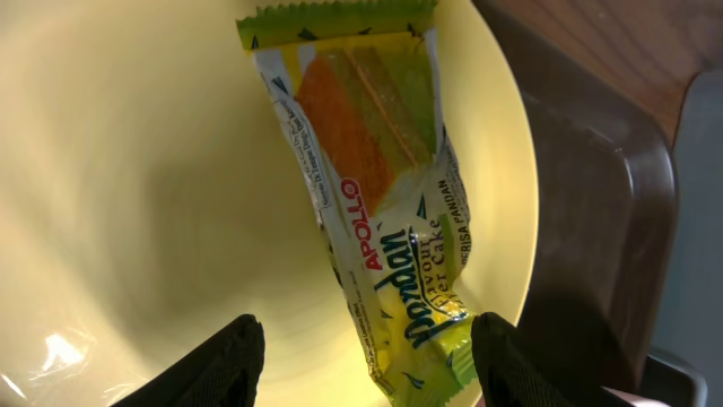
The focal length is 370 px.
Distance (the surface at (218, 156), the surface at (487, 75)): 9.3 centimetres
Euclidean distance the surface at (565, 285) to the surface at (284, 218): 14.1 centimetres
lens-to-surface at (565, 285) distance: 17.7 centimetres
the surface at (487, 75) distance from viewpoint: 12.6 centimetres
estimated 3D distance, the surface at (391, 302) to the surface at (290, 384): 4.5 centimetres
